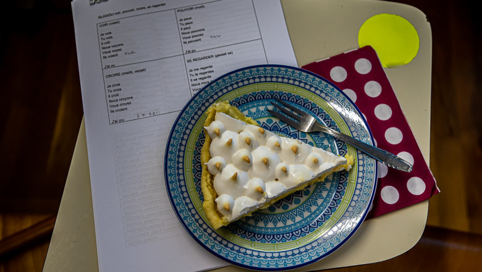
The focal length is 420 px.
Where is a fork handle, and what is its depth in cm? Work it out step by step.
Pixel: (371, 151)
Edge pixels: (317, 126), (411, 169)
Apparent span = sqrt((411 - 317)**2 + (169 - 126)**2) = 103 px
Real span ~ 9.6 cm
Depth = focal length * real span / apparent span = 420 * 9.6 / 103 = 39.1 cm
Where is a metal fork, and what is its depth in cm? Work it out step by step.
Pixel: (316, 126)
Edge pixels: (271, 102), (412, 168)
Apparent span = sqrt((412 - 271)**2 + (168 - 102)**2) = 156 px
Real span ~ 14.7 cm
Depth = focal length * real span / apparent span = 420 * 14.7 / 156 = 39.6 cm
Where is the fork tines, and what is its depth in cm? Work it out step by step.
Pixel: (287, 112)
Edge pixels: (271, 103), (302, 119)
Apparent span = sqrt((302 - 271)**2 + (119 - 103)**2) = 35 px
Real span ~ 3.4 cm
Depth = focal length * real span / apparent span = 420 * 3.4 / 35 = 40.8 cm
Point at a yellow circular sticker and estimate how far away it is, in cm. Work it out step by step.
Pixel: (390, 39)
Edge pixels: (363, 23), (416, 54)
Apparent span = sqrt((416 - 363)**2 + (54 - 23)**2) = 61 px
Real span ~ 6.3 cm
Depth = focal length * real span / apparent span = 420 * 6.3 / 61 = 43.4 cm
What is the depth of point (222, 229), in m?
0.382
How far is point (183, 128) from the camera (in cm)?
39.6
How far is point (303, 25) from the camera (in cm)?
44.6
